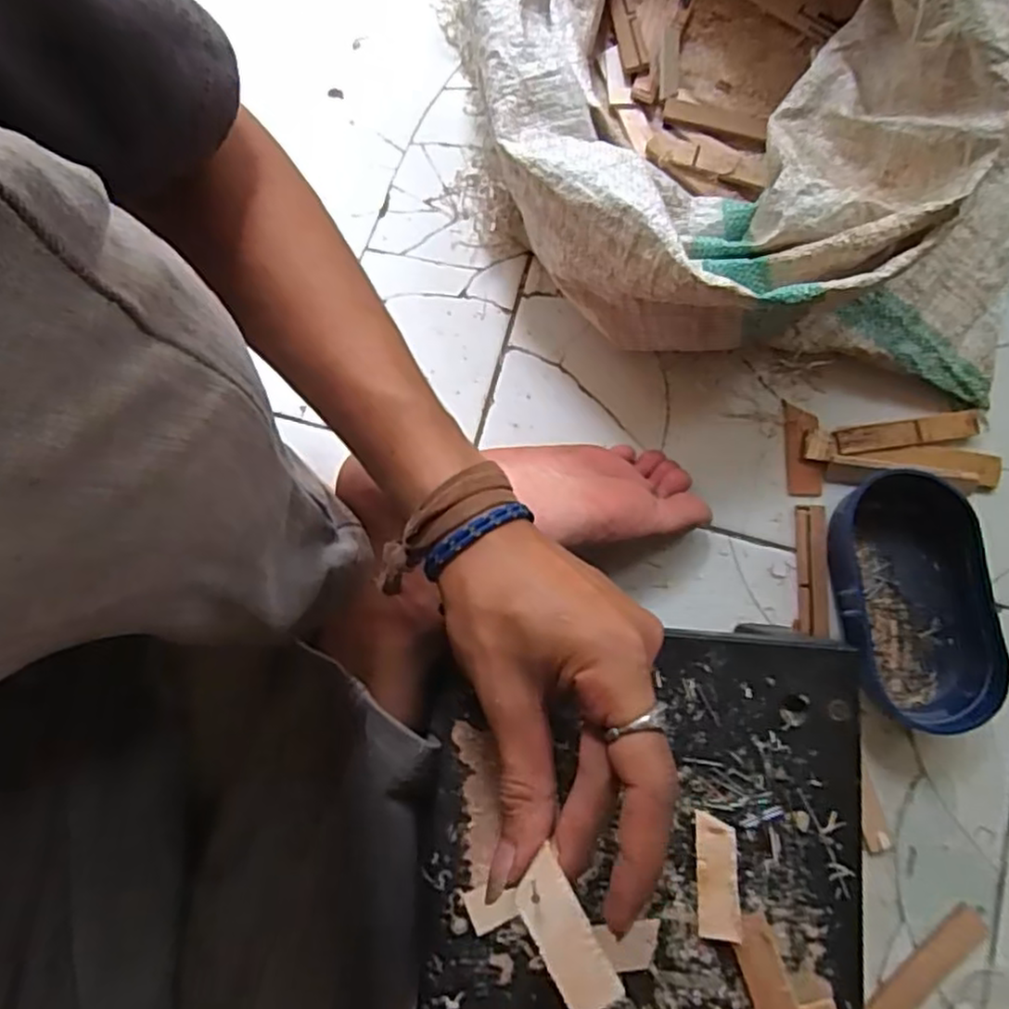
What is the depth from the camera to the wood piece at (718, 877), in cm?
32.3
